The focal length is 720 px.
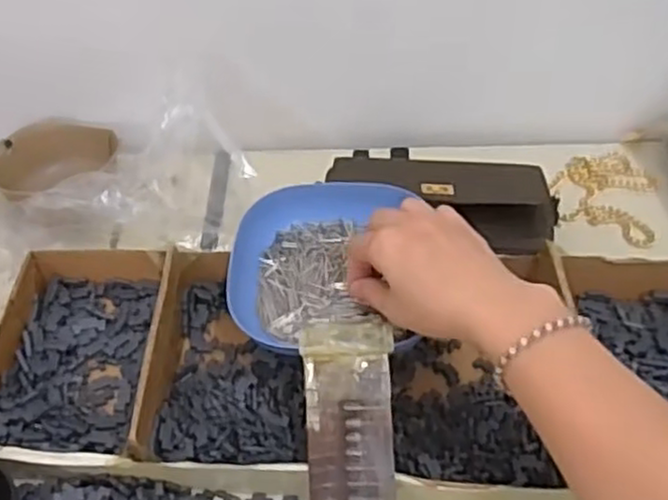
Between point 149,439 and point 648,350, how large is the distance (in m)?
0.338

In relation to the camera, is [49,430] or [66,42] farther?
[66,42]

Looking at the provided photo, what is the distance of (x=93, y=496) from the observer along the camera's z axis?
422mm

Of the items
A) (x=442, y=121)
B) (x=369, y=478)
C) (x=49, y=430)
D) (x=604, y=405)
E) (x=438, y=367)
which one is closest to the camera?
(x=604, y=405)

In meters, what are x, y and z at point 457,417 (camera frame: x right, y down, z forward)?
(0.078, 0.109, 0.485)

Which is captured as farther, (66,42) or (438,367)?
(66,42)

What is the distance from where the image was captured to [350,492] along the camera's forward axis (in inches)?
16.40

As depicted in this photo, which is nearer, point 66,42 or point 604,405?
point 604,405

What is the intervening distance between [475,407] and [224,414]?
165 millimetres

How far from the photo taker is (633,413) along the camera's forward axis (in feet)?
1.071

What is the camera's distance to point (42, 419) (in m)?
0.468

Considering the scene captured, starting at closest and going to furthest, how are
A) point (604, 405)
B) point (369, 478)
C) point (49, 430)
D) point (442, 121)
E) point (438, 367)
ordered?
1. point (604, 405)
2. point (369, 478)
3. point (49, 430)
4. point (438, 367)
5. point (442, 121)

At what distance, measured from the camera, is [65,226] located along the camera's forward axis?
57.9cm

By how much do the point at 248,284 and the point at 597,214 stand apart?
11.79 inches

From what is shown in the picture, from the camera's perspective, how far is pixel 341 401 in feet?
1.405

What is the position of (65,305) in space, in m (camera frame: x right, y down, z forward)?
(-0.211, 0.043, 0.543)

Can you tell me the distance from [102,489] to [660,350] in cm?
37.7

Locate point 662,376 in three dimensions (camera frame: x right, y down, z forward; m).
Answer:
(0.212, 0.082, 0.507)

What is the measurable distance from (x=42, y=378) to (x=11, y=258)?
12.2 cm

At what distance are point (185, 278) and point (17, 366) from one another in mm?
136

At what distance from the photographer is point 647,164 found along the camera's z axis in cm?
65.2

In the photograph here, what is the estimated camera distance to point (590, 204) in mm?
626

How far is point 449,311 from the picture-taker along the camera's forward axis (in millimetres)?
391
